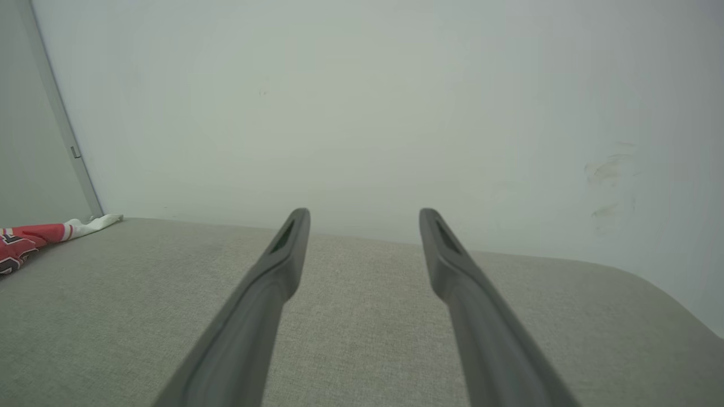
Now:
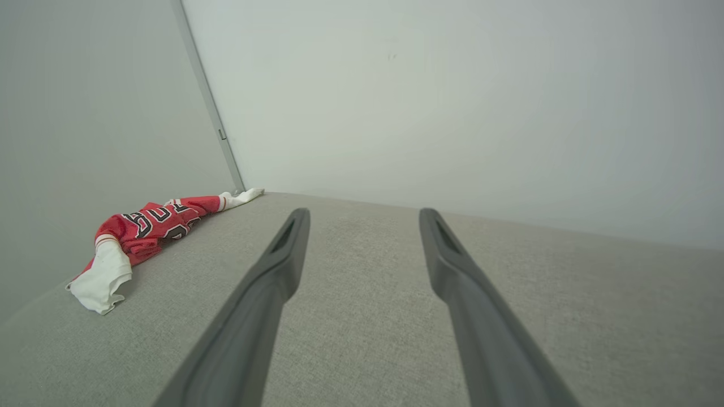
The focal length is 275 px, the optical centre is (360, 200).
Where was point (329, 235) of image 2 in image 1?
[188, 260]
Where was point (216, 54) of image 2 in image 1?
[72, 65]
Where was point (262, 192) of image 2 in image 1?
[120, 218]
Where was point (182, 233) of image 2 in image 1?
[13, 267]
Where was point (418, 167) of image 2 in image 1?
[291, 192]
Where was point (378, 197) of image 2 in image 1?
[256, 220]
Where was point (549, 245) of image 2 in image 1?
[375, 255]
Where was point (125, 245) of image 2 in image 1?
out of view
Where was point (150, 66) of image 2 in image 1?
out of view
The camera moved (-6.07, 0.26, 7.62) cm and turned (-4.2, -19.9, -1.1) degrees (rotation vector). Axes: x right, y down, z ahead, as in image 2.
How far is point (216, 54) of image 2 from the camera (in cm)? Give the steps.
Match in image 1: (72, 65)
Lens distortion: too large to triangulate
Depth by eye ≈ 81.1 cm
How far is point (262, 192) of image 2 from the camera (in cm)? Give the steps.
Match in image 1: (120, 218)
Lens distortion: small
Corrected for the turn = (120, 218) rotated by (4.2, 19.9, 1.1) degrees = (253, 193)
Shift in x = 253 - 262 = -9 px, too small to triangulate
Depth by eye ≈ 64.6 cm
